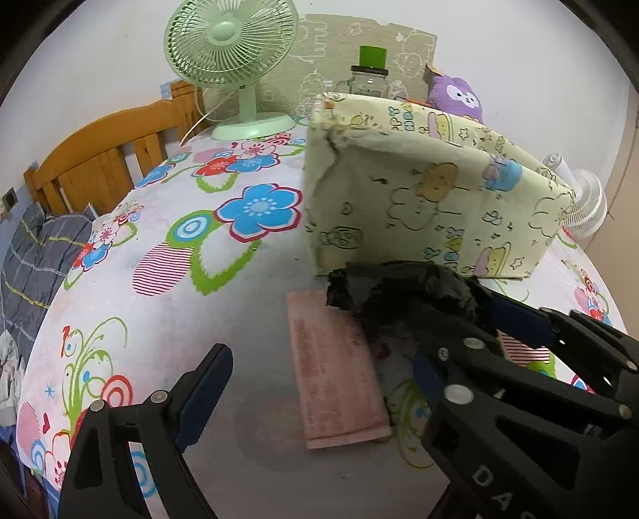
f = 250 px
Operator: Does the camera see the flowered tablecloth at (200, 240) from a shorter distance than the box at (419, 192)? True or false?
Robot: false
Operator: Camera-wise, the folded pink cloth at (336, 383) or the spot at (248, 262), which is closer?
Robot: the folded pink cloth at (336, 383)
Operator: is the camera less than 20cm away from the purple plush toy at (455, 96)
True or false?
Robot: false
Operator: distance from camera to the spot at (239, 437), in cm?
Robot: approx. 9.7cm
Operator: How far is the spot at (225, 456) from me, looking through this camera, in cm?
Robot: approx. 8.9cm
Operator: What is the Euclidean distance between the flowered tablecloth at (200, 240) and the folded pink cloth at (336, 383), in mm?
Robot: approx. 159mm
